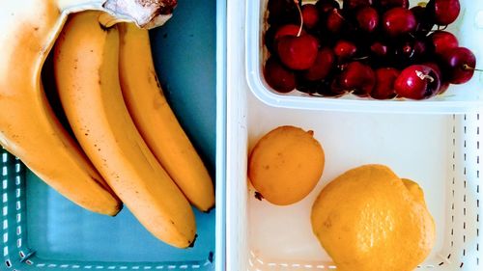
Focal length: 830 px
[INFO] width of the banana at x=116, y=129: 3.1 cm
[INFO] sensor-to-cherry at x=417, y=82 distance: 47.4 cm
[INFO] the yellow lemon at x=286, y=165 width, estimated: 5.0 cm
